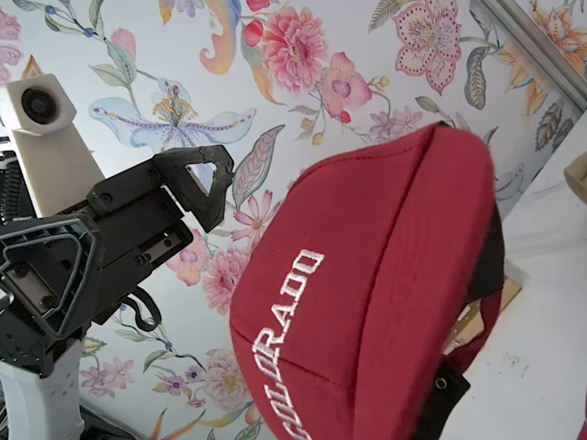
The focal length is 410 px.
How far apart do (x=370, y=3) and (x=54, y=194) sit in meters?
0.634

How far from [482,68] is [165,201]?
0.662 metres

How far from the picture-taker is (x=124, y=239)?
0.984ft

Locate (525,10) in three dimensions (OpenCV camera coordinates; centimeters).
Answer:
(41.7, -34.9, 69.7)

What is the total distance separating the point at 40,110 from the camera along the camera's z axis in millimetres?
294

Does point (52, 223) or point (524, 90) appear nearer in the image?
point (52, 223)

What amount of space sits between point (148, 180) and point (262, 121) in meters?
0.469

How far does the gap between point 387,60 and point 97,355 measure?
738 mm

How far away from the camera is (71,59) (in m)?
0.754

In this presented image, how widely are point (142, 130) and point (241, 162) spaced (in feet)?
0.561

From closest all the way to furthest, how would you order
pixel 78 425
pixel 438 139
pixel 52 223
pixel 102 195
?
pixel 438 139 → pixel 52 223 → pixel 102 195 → pixel 78 425

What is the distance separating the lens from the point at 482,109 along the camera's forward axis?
75.0 centimetres

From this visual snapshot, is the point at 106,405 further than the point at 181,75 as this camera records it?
Yes

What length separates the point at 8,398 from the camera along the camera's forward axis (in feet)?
1.319

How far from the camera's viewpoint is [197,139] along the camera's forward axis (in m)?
0.769

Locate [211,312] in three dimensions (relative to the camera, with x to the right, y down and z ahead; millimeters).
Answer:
(-148, 166, 799)

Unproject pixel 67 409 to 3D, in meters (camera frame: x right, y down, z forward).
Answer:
(-0.220, 0.178, 0.435)

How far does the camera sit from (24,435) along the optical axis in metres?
0.425

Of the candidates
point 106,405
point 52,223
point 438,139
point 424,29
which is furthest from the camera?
point 106,405

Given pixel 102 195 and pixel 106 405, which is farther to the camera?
pixel 106 405

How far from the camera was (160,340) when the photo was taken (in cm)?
80.5

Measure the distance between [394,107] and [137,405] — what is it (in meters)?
0.723

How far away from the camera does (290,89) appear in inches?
29.90
